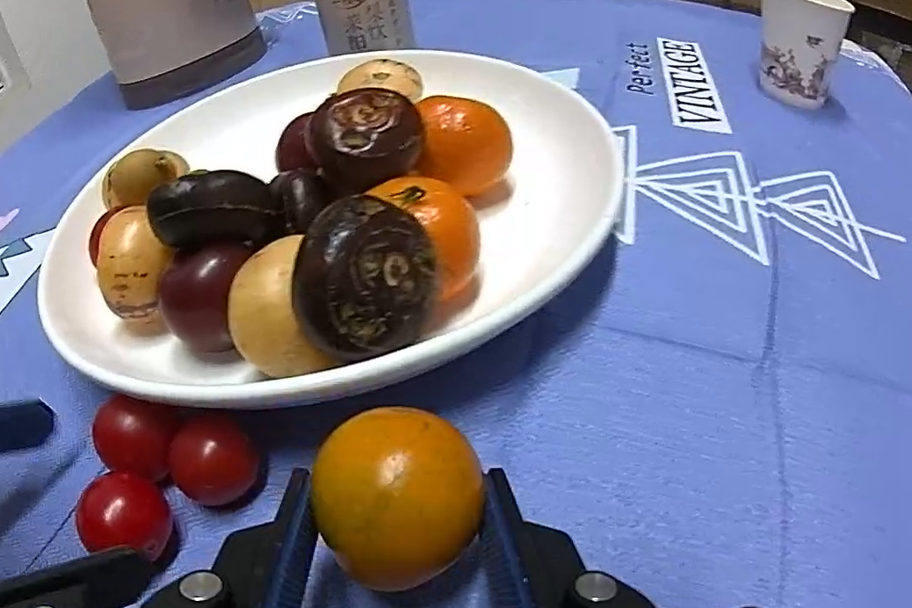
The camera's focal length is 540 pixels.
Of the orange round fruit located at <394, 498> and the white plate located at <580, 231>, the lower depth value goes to the orange round fruit.
